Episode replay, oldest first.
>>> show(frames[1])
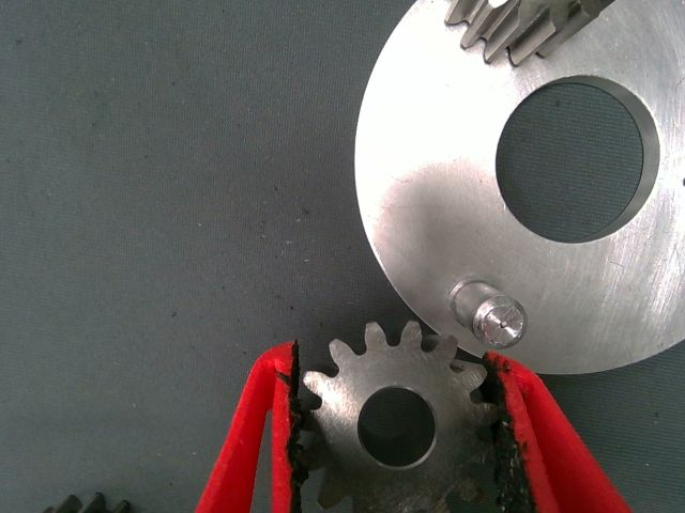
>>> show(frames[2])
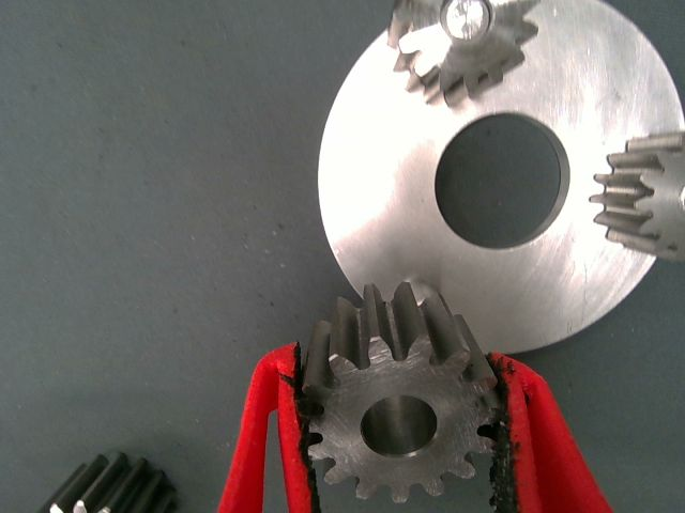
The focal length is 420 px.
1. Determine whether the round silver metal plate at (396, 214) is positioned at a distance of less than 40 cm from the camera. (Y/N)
Y.
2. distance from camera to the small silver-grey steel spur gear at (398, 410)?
8.8 cm.
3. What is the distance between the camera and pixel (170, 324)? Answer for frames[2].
17.8 cm.
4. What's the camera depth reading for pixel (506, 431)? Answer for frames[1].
7.4 cm.
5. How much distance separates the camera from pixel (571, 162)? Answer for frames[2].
15.7 cm.
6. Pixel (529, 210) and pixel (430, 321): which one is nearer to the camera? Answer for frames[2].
Pixel (430, 321).
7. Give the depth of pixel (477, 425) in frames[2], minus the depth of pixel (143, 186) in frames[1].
-5.8 cm.
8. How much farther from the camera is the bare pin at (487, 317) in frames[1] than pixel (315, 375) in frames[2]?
3.5 cm.
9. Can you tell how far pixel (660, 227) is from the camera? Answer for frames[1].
13.3 cm.
